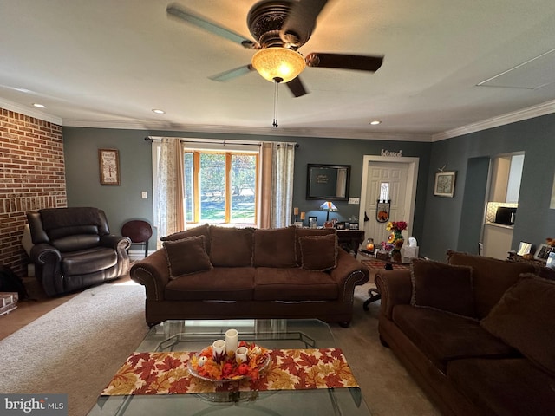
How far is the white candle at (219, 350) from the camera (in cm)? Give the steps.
Edges: (218, 339), (218, 362)
Real size: about 13.2 cm
Size in pixels = 362 - 339 = 23 px
Focal length: about 240 px
Distance from the camera = focal length * real size / size in pixels = 240 * 13.2 / 23 = 137.7 cm
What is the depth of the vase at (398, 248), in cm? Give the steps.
Edges: (399, 230), (395, 262)
Real size: about 38.0 cm
Size in pixels = sqrt((399 - 395)^2 + (262 - 230)^2) = 32 px
Distance from the camera = focal length * real size / size in pixels = 240 * 38.0 / 32 = 285.0 cm
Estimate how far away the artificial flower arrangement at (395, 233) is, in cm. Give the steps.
Edges: (396, 221), (396, 249)
Real size: about 33.8 cm
Size in pixels = 249 - 221 = 28 px
Distance from the camera = focal length * real size / size in pixels = 240 * 33.8 / 28 = 289.7 cm
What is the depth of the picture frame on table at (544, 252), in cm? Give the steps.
Edges: (545, 243), (537, 259)
Real size: about 20.0 cm
Size in pixels = sqrt((545 - 537)^2 + (259 - 243)^2) = 18 px
Distance from the camera = focal length * real size / size in pixels = 240 * 20.0 / 18 = 266.7 cm
